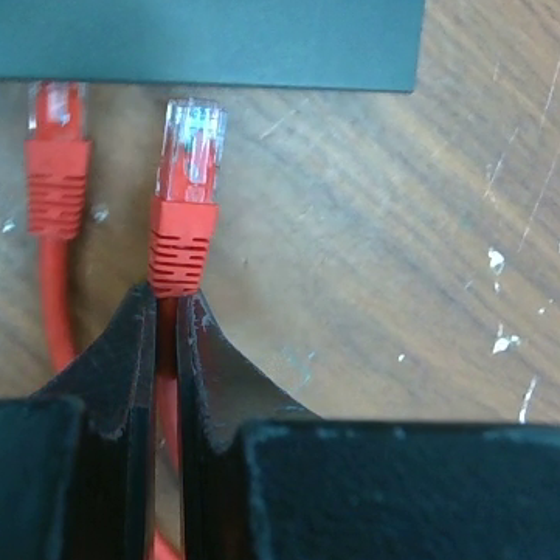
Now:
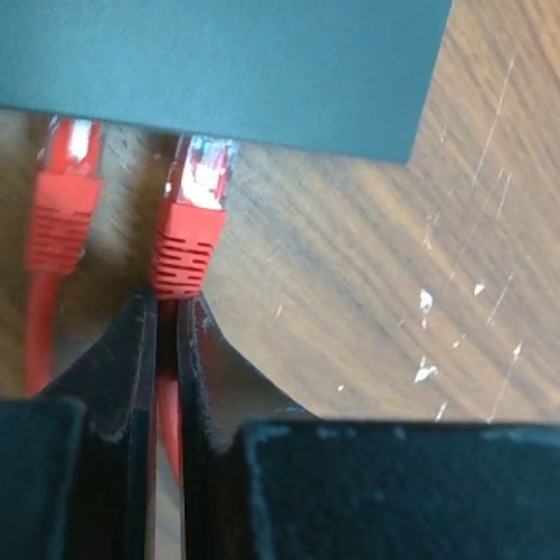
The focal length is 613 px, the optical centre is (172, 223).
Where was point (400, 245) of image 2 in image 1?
[457, 198]
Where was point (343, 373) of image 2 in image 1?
[403, 341]
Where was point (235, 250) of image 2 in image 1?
[260, 208]
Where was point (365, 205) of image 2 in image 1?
[408, 155]
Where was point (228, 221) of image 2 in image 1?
[248, 179]
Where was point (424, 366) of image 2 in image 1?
[502, 336]
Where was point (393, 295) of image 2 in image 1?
[454, 254]
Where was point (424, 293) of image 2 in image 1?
[493, 252]
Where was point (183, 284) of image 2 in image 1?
moved
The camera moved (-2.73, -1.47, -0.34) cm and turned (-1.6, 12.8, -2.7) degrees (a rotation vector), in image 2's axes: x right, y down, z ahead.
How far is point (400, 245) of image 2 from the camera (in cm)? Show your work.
In image 1: (457, 198)
Lens distortion: small
Without the rotation = (457, 198) rotated by (1.6, -12.8, 2.7) degrees = (305, 193)
Shift in x = 305 − 400 = -95 px
Pixels from centre = 305 − 172 = 133 px
Depth = (focal length × move right − pixels from centre × move ahead) ÷ shift = (613 × (-2.73) − 133 × (-0.34)) ÷ (-95) = (-1673.49 − (-45.22)) ÷ (-95) = -1628.27 ÷ (-95) = 17.1 cm
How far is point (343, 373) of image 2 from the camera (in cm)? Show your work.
In image 1: (403, 341)
Lens distortion: small
Without the rotation = (403, 341) rotated by (1.6, -12.8, 2.7) degrees = (251, 324)
Shift in x = 251 − 343 = -92 px
Pixels from centre = 251 − 172 = 79 px
Depth = (focal length × move right − pixels from centre × move ahead) ÷ shift = (613 × (-2.73) − 79 × (-0.34)) ÷ (-92) = (-1673.49 − (-26.86)) ÷ (-92) = -1646.63 ÷ (-92) = 17.9 cm
